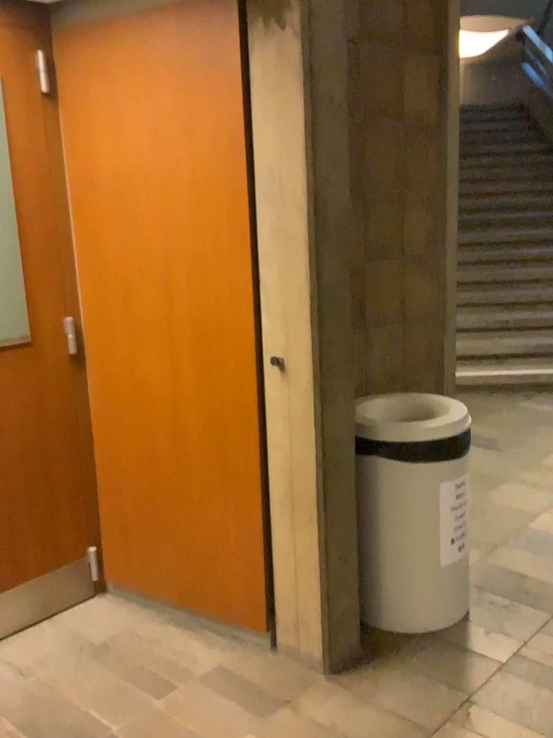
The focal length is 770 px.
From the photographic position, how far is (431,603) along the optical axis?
8.64ft

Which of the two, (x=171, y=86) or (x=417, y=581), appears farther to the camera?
(x=417, y=581)

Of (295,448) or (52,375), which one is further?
(52,375)

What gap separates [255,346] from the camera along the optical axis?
93.3 inches

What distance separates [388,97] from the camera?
9.33 feet

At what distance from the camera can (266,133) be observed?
2.21 metres

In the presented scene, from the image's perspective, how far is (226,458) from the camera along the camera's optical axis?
2.51m

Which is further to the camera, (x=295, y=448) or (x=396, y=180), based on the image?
(x=396, y=180)

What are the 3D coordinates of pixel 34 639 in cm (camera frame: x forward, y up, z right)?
(269, -93, -83)

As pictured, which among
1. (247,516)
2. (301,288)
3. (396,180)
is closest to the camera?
(301,288)

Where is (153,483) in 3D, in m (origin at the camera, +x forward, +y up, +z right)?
(2.71, -0.40, -0.43)

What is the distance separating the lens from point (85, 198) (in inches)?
104

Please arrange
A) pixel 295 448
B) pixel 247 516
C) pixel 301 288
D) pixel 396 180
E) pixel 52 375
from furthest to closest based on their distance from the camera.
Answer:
pixel 396 180, pixel 52 375, pixel 247 516, pixel 295 448, pixel 301 288

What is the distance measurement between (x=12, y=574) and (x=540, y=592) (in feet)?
6.24

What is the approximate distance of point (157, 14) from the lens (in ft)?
7.59

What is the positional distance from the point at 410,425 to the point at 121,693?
4.02 feet

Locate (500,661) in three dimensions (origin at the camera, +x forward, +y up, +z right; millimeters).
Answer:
(2452, -927, 713)

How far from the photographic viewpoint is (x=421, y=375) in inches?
128

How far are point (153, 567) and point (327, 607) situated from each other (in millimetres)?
708

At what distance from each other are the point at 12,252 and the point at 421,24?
5.71 feet

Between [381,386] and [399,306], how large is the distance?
329 millimetres

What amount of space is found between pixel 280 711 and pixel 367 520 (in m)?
0.64

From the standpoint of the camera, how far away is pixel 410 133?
2.98 metres
